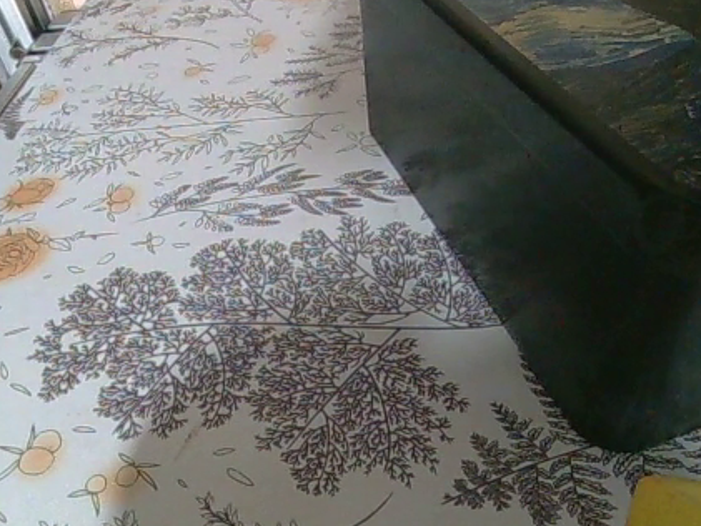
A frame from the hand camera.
I want the depth gap: how far behind pixel (680, 465) is pixel (418, 278) (meters)? 0.051 meters more distance.
What depth does the camera see pixel (102, 248) at (meters)? 0.248 meters, roughly.
Could you check which is nearer to the camera, pixel (245, 173) or pixel (382, 257)? Going with pixel (382, 257).
How far into the scene is pixel (453, 10), counting from the camera (meters)? Close to 0.172 meters.
Any idea how far pixel (680, 465) is from pixel (102, 248) (meters)? ~0.205 meters
Work out how far pixel (513, 513) is from the camera's viewpoint. (Unit: meters) About 0.166 meters.
what is distance between pixel (382, 257) and pixel (513, 513)
(Unit: meters) About 0.098 meters.
